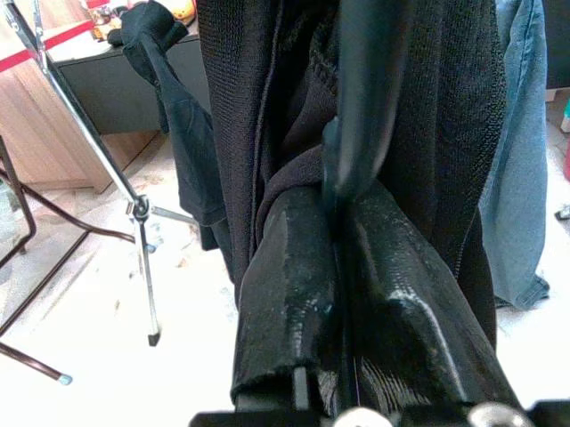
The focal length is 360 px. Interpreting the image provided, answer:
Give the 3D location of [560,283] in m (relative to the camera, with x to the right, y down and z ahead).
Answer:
(0.599, 0.164, 0.777)

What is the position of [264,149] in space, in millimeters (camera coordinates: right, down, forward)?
(-6, -16, 95)

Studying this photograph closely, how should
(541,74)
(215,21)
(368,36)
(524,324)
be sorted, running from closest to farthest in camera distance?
(368,36), (215,21), (541,74), (524,324)

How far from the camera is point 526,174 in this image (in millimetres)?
469

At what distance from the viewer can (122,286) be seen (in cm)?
110.3

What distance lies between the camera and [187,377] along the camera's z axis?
2.735 ft

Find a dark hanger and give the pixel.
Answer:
(361, 98)

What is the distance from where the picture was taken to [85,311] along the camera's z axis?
105.7 cm

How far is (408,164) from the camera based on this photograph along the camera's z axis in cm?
8.9

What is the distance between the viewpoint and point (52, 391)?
34.28 inches

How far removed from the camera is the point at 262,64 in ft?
0.28

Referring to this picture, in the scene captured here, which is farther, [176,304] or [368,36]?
[176,304]

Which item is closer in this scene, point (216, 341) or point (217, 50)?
point (217, 50)

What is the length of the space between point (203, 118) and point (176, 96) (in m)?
0.05

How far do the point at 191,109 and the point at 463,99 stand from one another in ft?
1.80

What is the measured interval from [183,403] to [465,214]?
2.823 feet

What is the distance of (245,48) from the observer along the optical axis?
0.284ft

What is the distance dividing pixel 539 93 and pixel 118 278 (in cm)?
115.2
